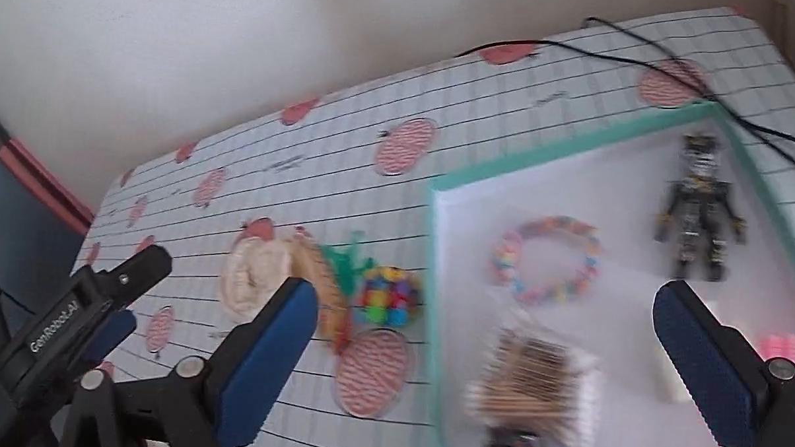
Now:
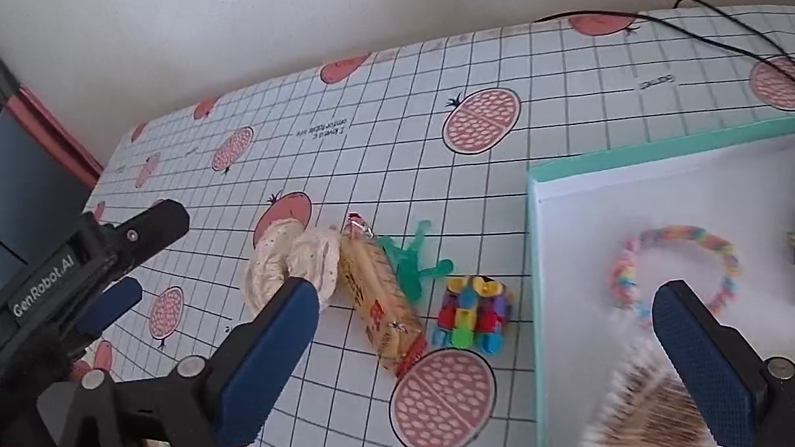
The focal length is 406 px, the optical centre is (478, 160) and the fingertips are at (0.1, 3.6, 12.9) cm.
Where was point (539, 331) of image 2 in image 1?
[434, 310]
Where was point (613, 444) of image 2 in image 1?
[491, 395]
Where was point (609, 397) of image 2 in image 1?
[487, 357]
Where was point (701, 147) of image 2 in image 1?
[579, 149]
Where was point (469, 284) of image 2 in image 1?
[380, 274]
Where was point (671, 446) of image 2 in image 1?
[537, 395]
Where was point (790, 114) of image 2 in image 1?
[666, 111]
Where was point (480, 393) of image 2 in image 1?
[398, 363]
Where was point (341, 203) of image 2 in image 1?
[297, 223]
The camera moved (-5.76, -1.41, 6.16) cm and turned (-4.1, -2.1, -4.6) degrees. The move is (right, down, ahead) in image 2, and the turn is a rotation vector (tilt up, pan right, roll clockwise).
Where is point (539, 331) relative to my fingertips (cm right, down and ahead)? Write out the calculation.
Match in image 1: (434, 310)
Lens distortion: small
Corrected for the turn = (434, 310) rotated by (4.1, 2.1, 4.6) degrees = (439, 274)
Shift in x = 439 - 539 = -100 px
Pixels from centre = 439 - 478 = -39 px
Depth = (focal length * move right - pixels from centre * move ahead) / shift = (406 * (-5.76) - (-39) * 6.16) / (-100) = (-2338.56 - (-240.24)) / (-100) = -2098.32 / (-100) = 21.0 cm
Right of the camera: about 3.4 cm
Down from the camera: about 9.5 cm
From the fingertips = (right, down, depth) - fingertips = (3.4, 9.5, 21.0) - (0.1, 3.6, 12.9) = (3.3, 5.9, 8.1) cm
Would closing now pinch that exact spot? no
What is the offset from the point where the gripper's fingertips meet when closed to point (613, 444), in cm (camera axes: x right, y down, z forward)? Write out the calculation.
Match in image 1: (491, 395)
Lens distortion: too large to triangulate
Depth by eye: about 14.4 cm
Right of the camera: about 6.2 cm
Down from the camera: about 13.0 cm
From the fingertips = (right, down, depth) - fingertips = (6.2, 13.0, 14.4) - (0.1, 3.6, 12.9) = (6.1, 9.4, 1.5) cm
Would closing now pinch that exact spot? no
